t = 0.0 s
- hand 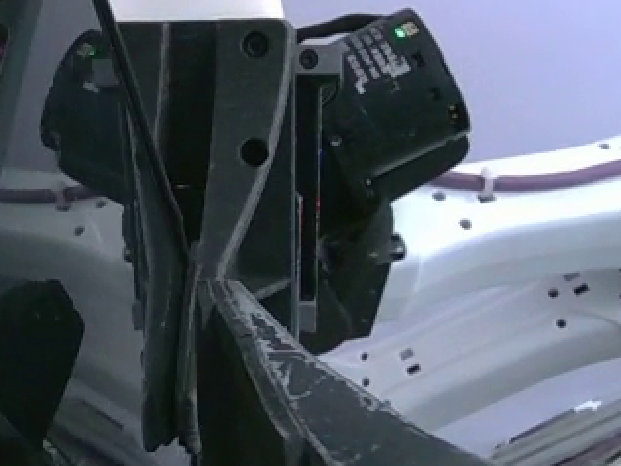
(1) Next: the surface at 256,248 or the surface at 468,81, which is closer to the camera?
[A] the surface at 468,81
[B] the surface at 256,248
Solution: B
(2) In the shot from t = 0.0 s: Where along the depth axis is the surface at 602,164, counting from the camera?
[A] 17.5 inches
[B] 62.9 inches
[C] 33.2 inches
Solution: A
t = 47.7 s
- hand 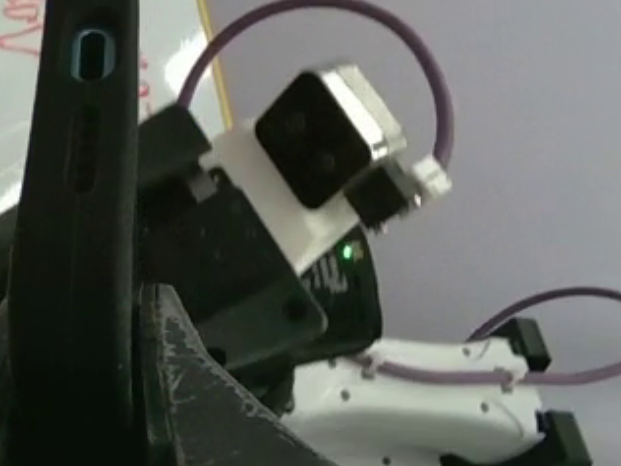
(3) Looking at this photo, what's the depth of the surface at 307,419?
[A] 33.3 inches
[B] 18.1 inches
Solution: B
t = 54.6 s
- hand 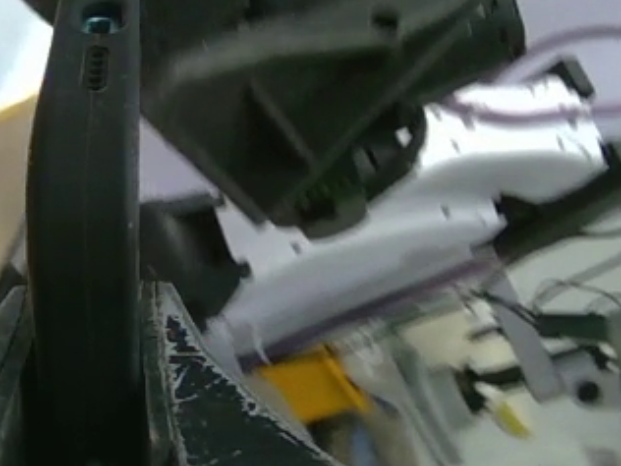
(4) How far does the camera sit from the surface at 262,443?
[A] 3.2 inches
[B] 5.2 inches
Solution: A
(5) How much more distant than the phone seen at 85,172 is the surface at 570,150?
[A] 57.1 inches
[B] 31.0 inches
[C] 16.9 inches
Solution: C
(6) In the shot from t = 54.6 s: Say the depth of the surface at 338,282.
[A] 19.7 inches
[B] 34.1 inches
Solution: B
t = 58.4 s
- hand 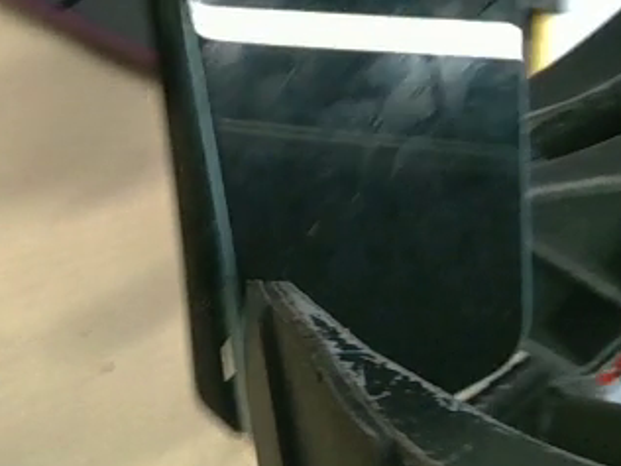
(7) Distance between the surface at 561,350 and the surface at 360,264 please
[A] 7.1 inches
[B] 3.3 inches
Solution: B
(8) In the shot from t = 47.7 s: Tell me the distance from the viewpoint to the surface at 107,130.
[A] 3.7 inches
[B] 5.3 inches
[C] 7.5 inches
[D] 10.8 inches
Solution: A
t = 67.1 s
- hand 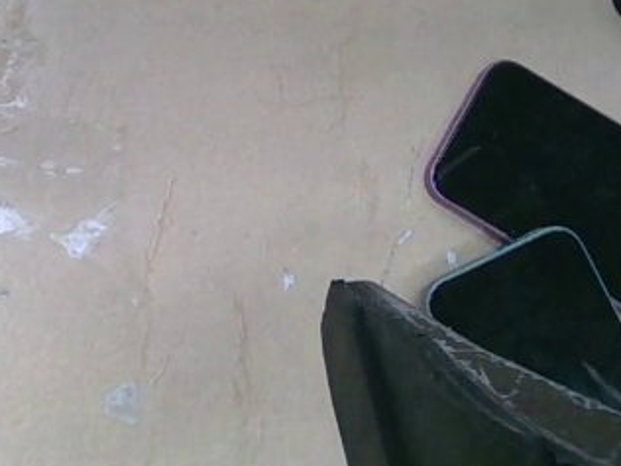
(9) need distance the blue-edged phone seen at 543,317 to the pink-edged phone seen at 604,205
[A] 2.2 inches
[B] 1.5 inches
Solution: A
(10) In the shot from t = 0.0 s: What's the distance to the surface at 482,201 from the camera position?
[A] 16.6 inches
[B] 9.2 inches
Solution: A
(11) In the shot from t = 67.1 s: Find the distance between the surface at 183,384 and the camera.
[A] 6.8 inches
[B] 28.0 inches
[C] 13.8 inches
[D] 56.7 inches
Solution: C
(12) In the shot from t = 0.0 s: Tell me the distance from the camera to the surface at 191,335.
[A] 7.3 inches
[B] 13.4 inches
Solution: A
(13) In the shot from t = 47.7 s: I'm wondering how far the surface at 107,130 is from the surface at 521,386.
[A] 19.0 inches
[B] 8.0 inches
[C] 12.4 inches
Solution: A
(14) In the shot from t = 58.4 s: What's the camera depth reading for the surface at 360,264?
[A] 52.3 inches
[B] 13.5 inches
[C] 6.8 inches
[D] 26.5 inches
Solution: C
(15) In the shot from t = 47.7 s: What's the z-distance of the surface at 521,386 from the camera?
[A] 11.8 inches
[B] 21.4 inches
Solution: B
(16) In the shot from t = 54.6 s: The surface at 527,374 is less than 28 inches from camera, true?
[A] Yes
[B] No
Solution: B
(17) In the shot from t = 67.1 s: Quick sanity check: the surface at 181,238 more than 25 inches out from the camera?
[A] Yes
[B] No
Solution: B
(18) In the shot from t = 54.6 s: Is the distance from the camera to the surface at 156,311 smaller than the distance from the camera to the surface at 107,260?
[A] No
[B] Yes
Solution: A
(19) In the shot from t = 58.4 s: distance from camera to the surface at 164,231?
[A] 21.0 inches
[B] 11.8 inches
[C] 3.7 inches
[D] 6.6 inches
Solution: B
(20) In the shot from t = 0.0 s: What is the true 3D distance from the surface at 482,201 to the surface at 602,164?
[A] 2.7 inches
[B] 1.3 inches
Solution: A
